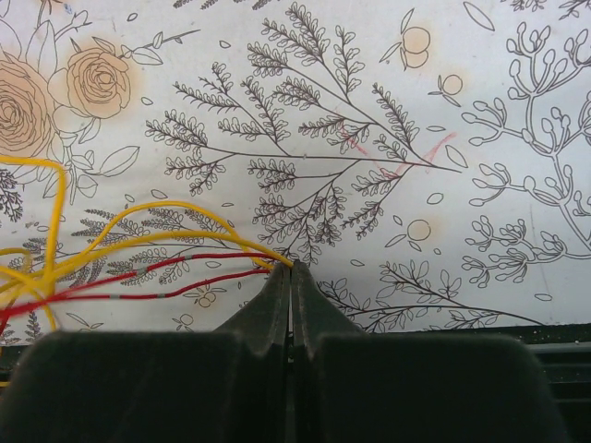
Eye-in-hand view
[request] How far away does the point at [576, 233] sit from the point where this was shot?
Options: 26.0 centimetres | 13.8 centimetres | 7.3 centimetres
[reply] 13.8 centimetres
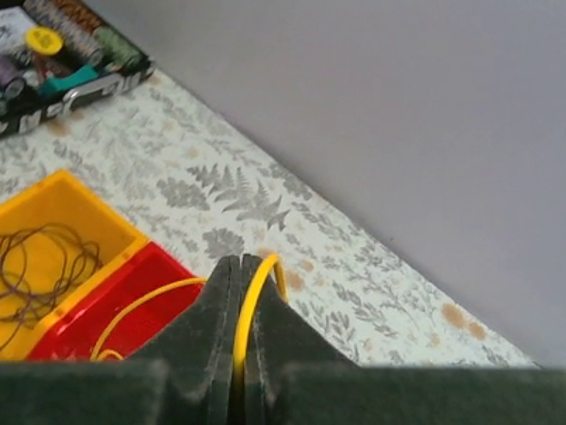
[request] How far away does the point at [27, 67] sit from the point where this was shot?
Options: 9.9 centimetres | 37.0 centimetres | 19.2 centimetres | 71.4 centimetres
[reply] 71.4 centimetres
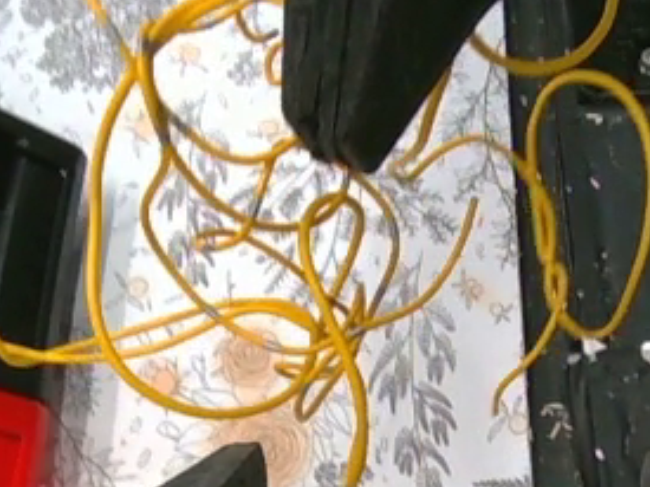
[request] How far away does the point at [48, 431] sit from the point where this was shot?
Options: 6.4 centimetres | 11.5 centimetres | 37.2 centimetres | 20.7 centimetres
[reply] 37.2 centimetres
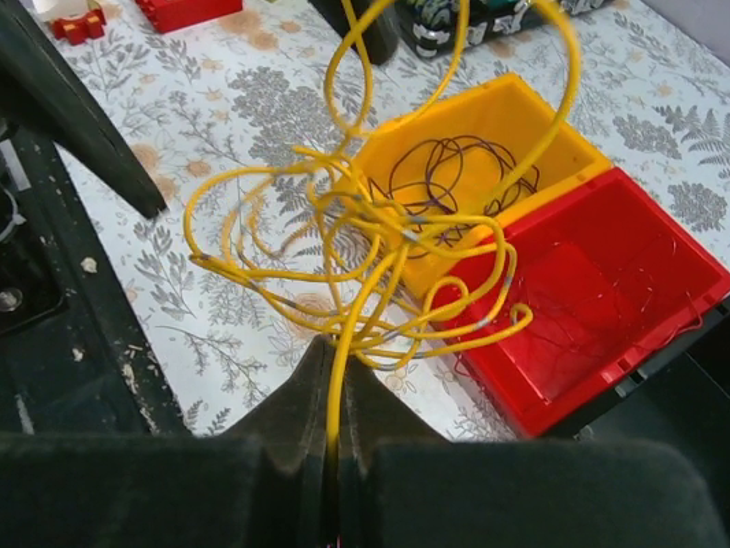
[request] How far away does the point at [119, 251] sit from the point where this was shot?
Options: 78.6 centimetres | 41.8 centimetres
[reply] 41.8 centimetres
